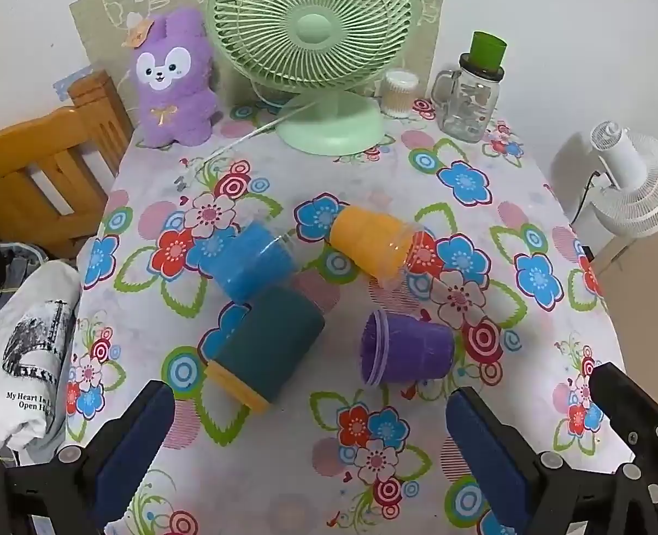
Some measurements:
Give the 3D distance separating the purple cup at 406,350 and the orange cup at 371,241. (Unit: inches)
about 4.5in
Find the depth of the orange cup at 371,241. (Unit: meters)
about 0.329m
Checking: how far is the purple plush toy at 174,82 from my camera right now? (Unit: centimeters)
about 39.9cm
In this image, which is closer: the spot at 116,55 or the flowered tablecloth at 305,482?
the flowered tablecloth at 305,482
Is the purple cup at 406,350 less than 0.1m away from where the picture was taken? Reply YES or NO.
NO
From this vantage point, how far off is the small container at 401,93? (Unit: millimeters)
about 494mm
